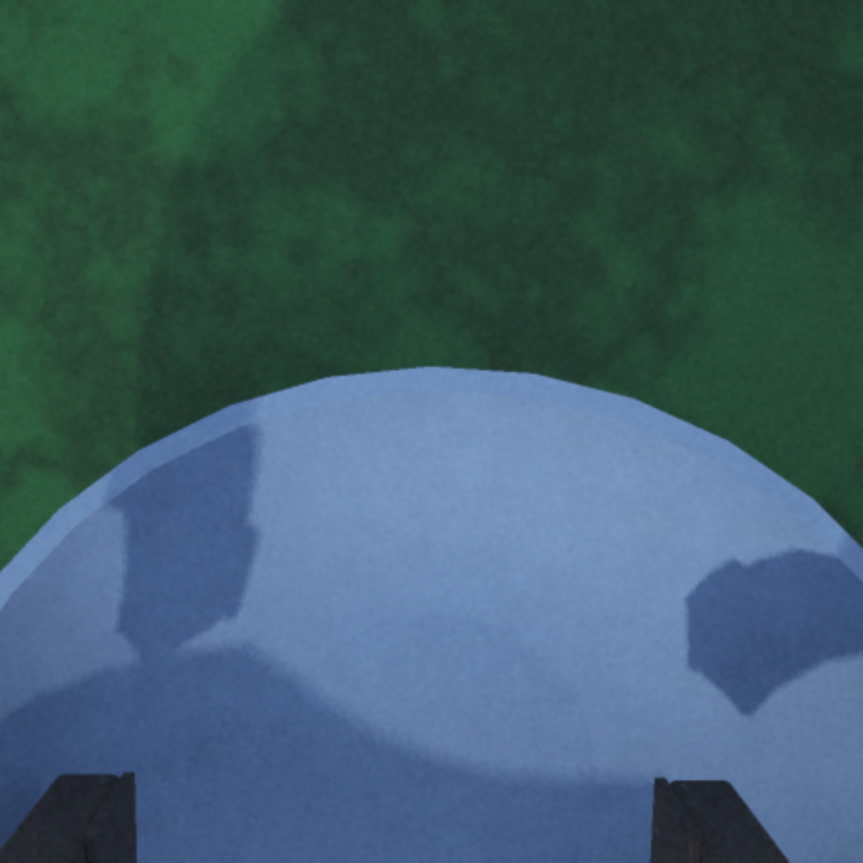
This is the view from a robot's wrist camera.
hand-frame displacement to point column 533, row 628: right 25 millimeters; up 25 millimeters; forward 24 millimeters
wrist image vertical delta from the tool axis to the bowl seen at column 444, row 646: up 21 millimeters
planar end effector move to point column 367, row 358: left 5 millimeters; up 74 millimeters
L/R of point column 588, row 38 w.r.t. gripper: right
approach-axis distance from the jaw tips to the bowl: 25 millimeters
